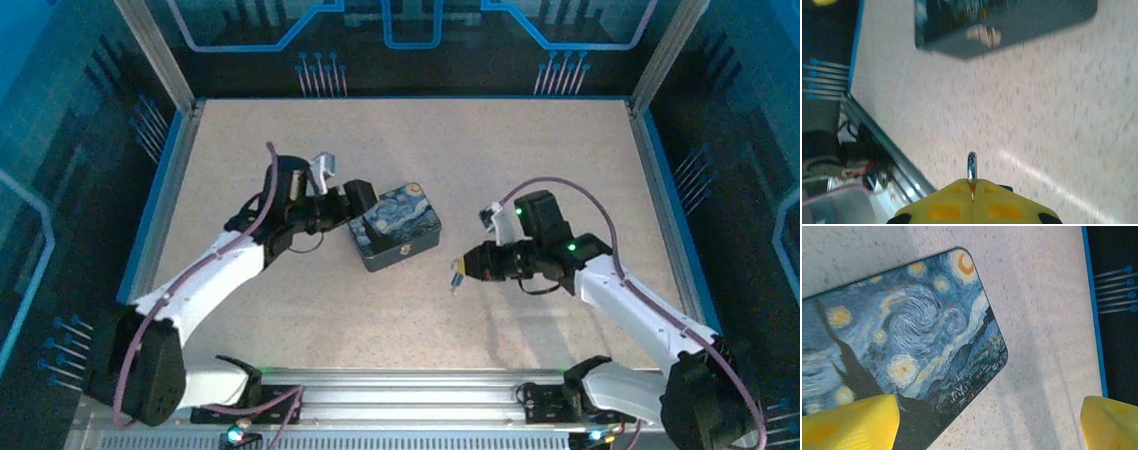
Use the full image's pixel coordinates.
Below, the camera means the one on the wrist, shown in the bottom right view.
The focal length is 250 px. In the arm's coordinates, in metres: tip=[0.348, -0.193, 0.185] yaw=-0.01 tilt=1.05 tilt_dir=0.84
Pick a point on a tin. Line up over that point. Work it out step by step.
Tin: pixel (909, 343)
Spot straight below the gripper: (871, 394)
Gap right in the picture ≈ 0.024 m
Gap up in the picture ≈ 0.034 m
Picture right, in the arm's axes = (cos(yaw), sin(yaw)) = (cos(-0.01), sin(-0.01)) = (1.000, -0.010)
Picture up, in the arm's axes = (-sin(yaw), cos(yaw)) = (0.010, 1.000)
Move = gap right × picture right + gap up × picture up = 0.024 × (1.000, -0.010) + 0.034 × (0.010, 1.000) = (0.024, 0.034) m
Goal = tip + move = (0.348, -0.193) + (0.024, 0.034) = (0.372, -0.159) m
Length of the move = √(0.024² + 0.034²) = 0.042 m
Already lined up (within 0.02 m)? 0.042 ≥ 0.02, so no
